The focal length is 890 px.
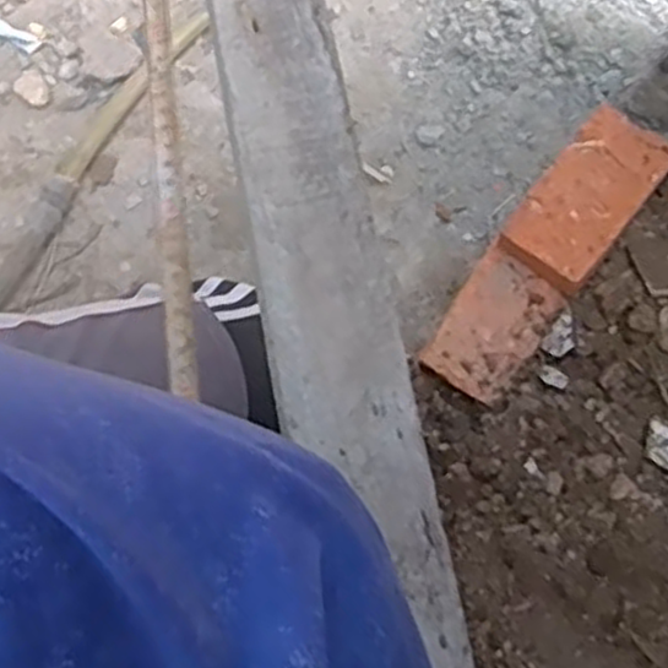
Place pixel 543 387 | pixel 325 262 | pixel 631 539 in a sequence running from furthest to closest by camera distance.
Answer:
pixel 543 387, pixel 631 539, pixel 325 262

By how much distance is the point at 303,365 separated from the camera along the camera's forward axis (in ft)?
1.31

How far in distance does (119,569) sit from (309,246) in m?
0.27

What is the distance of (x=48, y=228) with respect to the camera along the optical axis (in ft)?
2.64

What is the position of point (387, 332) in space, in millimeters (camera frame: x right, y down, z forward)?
(24, -2, 403)

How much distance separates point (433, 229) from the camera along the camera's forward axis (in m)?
0.84

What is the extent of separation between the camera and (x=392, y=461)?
15.55 inches

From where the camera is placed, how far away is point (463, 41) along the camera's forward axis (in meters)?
0.90

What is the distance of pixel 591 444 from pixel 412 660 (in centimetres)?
50.9

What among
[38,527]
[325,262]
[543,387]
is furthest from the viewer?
[543,387]

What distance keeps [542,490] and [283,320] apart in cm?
38.7

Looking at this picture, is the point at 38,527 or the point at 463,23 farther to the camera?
the point at 463,23

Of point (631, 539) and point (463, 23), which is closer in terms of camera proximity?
point (631, 539)

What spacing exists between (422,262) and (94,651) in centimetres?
68.9

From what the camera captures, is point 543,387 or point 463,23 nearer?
point 543,387

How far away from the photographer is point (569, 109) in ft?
2.78

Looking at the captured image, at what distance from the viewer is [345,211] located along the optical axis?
410 mm

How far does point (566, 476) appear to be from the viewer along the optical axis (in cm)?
71.5

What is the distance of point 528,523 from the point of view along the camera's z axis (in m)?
0.71

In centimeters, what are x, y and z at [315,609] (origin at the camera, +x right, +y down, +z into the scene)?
(-0.4, 5.8, 19.8)

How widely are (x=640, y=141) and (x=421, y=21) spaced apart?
28.1cm

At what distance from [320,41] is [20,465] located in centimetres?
32.7

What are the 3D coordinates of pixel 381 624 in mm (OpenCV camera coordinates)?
(11, 70, 231)
